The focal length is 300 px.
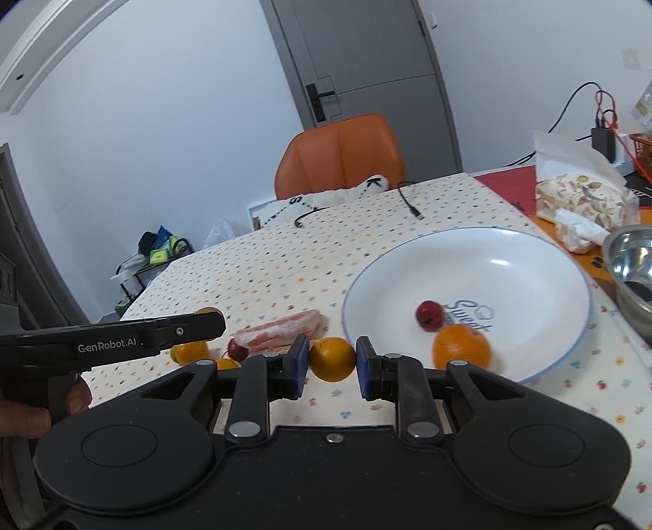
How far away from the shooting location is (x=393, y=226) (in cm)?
46.1

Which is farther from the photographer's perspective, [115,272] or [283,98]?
[115,272]

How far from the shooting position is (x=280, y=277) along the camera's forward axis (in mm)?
428

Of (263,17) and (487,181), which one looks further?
(263,17)

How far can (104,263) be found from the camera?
201.9 cm

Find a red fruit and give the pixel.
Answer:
(430, 315)

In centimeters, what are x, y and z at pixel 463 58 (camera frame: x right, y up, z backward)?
(63.0, 103.1, -112.8)

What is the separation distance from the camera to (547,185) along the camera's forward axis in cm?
31.5

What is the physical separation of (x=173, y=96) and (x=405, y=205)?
1.78 meters

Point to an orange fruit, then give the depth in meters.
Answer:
[461,347], 0.177 meters

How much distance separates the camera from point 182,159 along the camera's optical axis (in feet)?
5.57

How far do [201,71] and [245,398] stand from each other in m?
2.00

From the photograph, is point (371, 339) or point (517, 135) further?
point (517, 135)

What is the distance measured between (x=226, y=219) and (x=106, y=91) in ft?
4.51

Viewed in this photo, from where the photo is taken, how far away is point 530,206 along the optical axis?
1.277 feet

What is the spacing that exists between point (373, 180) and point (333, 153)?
220 mm

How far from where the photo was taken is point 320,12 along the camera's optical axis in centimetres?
129.0

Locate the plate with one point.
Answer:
(509, 261)

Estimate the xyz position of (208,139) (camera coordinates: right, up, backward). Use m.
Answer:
(-0.782, 0.800, -1.652)

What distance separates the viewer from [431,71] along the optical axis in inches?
57.92
